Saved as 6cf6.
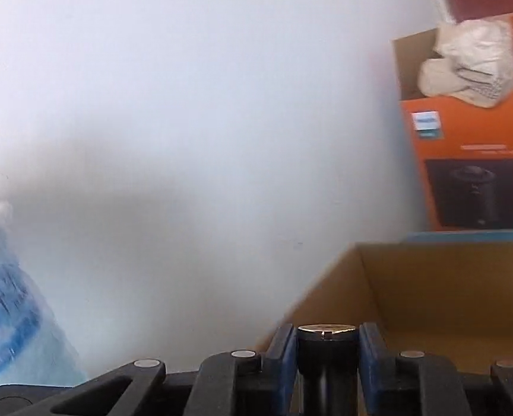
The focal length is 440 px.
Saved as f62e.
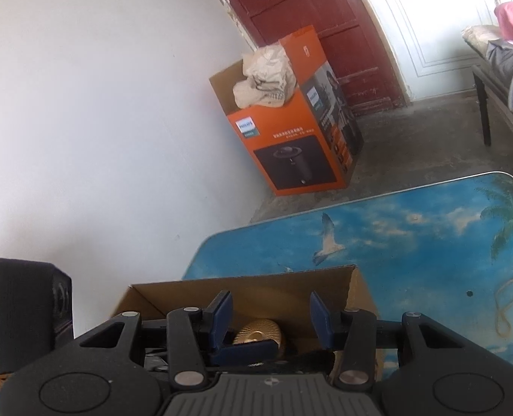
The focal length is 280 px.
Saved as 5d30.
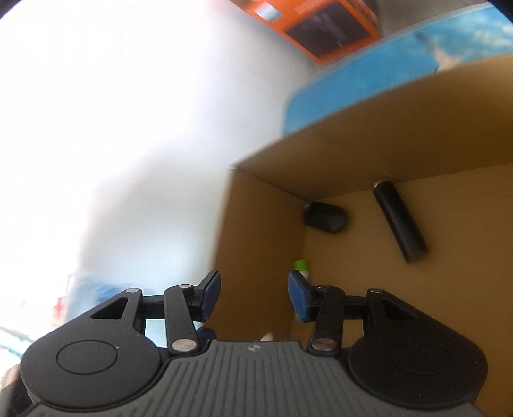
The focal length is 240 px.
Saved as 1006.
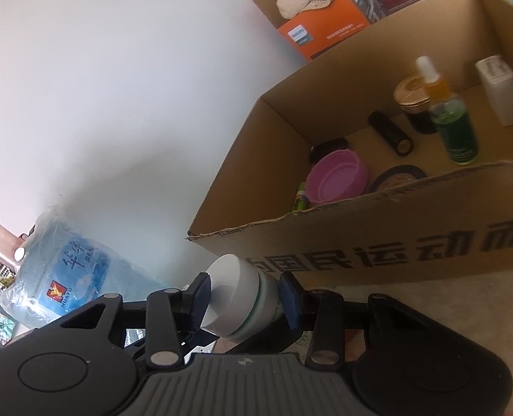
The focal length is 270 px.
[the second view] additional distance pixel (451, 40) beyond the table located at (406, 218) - 81 cm
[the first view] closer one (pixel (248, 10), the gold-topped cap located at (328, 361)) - The gold-topped cap located at (328, 361)
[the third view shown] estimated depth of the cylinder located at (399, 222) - 17 cm
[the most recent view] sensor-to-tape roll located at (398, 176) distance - 22 cm
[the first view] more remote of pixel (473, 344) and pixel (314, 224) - Pixel (314, 224)
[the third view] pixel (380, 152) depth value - 16 cm
